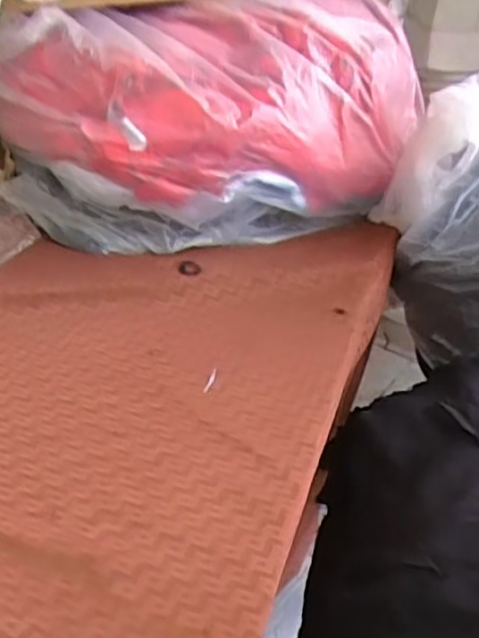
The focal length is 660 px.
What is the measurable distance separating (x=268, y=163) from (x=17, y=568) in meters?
0.48

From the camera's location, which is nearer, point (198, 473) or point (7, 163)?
point (198, 473)

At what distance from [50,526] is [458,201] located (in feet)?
1.82

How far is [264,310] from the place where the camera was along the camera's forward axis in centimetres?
75.5

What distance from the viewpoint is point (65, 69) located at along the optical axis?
71.1cm

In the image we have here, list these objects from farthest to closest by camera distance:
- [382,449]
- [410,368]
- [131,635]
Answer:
[410,368], [382,449], [131,635]

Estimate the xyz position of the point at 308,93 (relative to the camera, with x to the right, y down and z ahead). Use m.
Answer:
(0.078, -0.255, 0.752)

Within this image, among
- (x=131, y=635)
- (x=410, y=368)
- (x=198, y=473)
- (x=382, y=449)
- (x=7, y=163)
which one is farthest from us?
(x=410, y=368)

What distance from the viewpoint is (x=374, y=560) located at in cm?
55.6

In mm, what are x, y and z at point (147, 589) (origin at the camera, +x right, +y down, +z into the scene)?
(-67, 197, 470)

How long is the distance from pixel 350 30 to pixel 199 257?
0.33m

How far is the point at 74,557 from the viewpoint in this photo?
1.585 feet

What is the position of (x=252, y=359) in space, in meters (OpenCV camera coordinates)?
(0.013, 0.042, 0.679)

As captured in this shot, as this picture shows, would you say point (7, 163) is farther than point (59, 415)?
Yes

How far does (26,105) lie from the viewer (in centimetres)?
73.4

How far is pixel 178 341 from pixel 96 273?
14.9 cm

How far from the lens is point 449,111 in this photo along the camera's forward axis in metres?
0.74

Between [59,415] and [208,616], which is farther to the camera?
[59,415]

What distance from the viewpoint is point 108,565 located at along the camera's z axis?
1.576ft

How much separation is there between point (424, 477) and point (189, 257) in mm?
366

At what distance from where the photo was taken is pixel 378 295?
30.85 inches

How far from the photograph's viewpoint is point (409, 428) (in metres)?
0.65

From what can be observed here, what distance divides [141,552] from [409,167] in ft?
1.81
